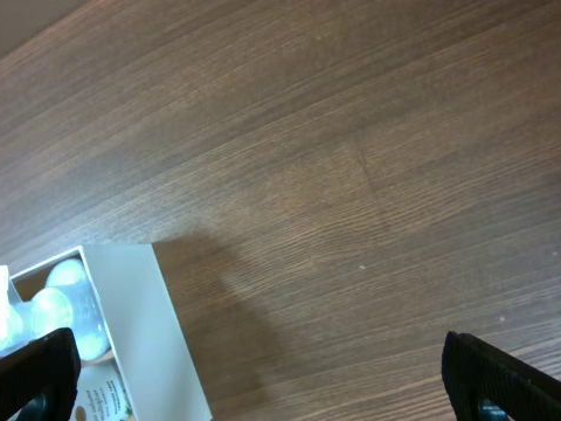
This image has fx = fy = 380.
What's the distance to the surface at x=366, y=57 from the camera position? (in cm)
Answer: 36
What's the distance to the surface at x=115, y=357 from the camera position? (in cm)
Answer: 28
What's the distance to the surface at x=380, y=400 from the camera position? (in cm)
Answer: 34
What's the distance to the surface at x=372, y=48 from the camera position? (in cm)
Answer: 36
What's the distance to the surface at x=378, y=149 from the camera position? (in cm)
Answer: 35
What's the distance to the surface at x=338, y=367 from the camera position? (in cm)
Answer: 35
